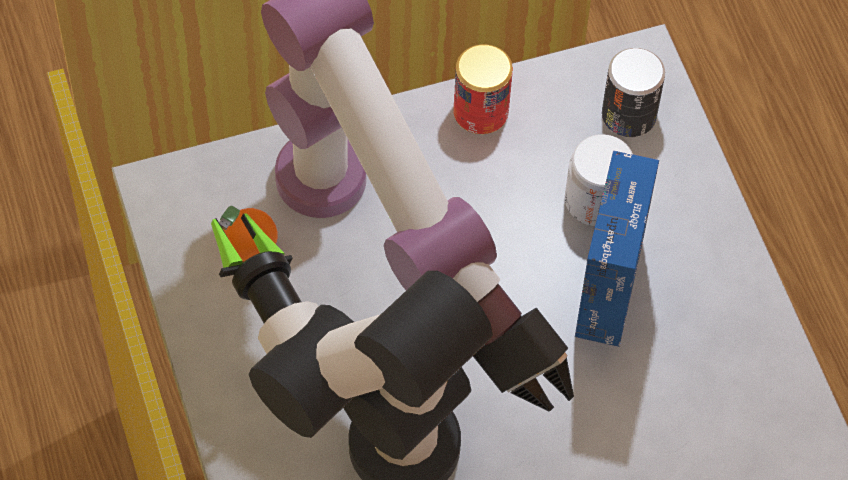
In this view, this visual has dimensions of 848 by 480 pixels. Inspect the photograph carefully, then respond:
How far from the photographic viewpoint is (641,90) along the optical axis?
9.982 ft

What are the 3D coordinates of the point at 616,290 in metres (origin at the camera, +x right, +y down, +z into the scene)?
(0.233, 0.061, 2.858)

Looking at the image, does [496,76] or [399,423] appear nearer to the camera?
[399,423]

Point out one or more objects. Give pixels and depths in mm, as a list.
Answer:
- can (482,89): 3040 mm

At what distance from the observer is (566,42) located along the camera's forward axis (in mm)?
3680

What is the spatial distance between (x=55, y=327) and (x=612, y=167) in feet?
4.058

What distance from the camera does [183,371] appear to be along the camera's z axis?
2950mm

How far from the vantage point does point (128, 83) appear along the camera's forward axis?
11.150 feet

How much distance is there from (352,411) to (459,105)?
0.516 metres

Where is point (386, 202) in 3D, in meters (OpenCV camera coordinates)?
(-0.044, -0.044, 2.744)

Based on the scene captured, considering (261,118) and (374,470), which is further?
(261,118)

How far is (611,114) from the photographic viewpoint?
122.31 inches

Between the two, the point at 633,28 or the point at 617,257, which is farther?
the point at 633,28

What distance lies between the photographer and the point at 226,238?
2.777 m

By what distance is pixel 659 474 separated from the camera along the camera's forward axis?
9.492 ft

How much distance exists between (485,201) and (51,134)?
112.9 cm

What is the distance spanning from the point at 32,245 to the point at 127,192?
2.666ft

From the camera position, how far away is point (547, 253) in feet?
9.992
